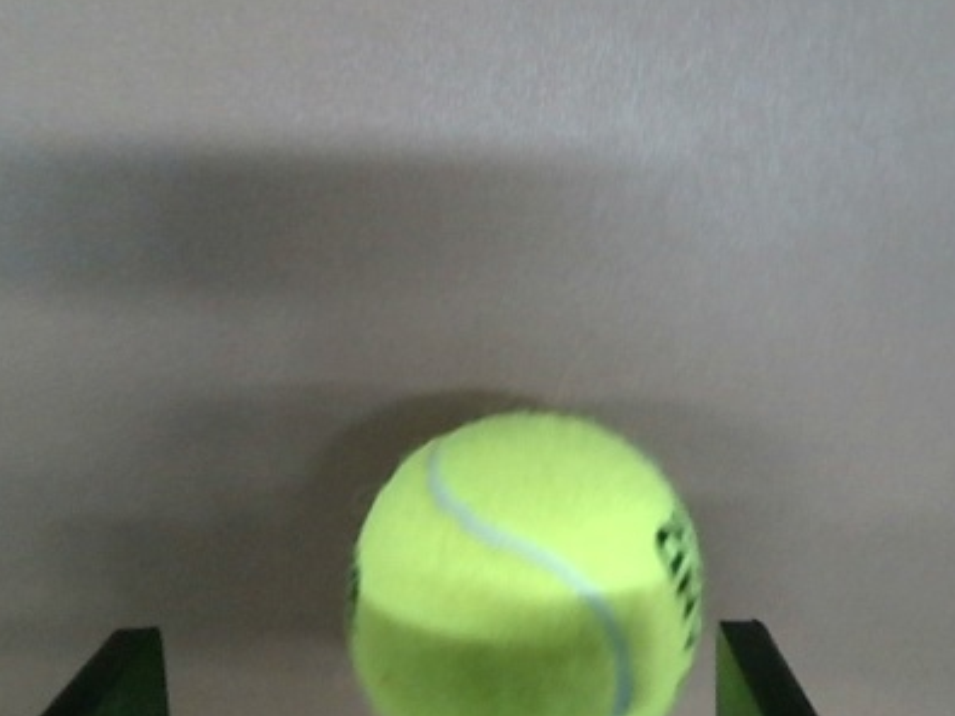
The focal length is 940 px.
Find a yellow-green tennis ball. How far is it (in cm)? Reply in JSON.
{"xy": [528, 564], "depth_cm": 15.2}
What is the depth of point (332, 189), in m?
0.198
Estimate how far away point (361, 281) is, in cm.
20.1
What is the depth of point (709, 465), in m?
0.208
